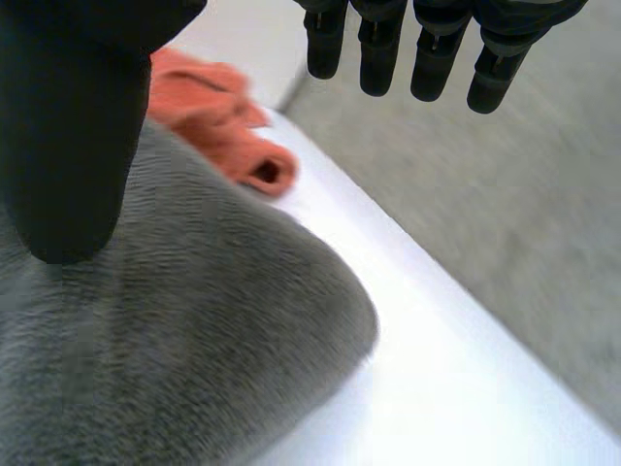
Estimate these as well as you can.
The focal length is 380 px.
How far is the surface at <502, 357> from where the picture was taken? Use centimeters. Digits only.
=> 48.1
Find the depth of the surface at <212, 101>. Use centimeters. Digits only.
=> 42.3
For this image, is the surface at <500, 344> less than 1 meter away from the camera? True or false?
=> true
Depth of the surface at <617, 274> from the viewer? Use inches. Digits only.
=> 20.1
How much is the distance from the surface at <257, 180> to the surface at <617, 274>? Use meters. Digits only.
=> 0.496
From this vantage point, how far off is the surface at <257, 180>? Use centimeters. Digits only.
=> 42.6
